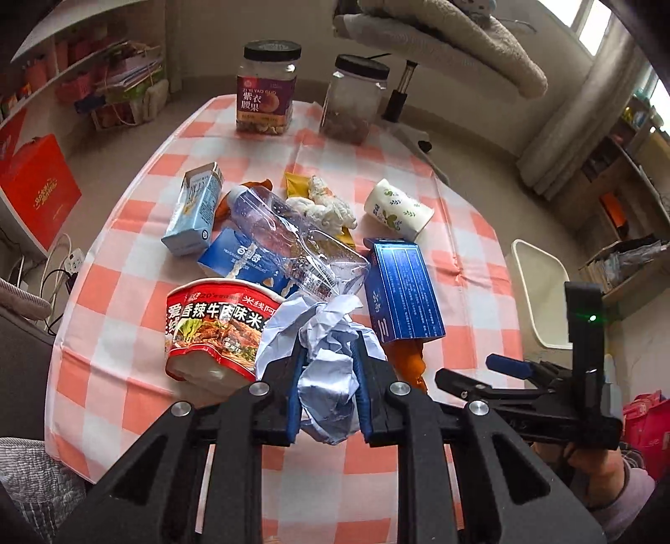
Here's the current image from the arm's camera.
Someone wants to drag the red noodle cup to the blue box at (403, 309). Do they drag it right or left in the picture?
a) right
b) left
a
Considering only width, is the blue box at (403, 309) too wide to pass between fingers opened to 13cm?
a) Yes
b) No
b
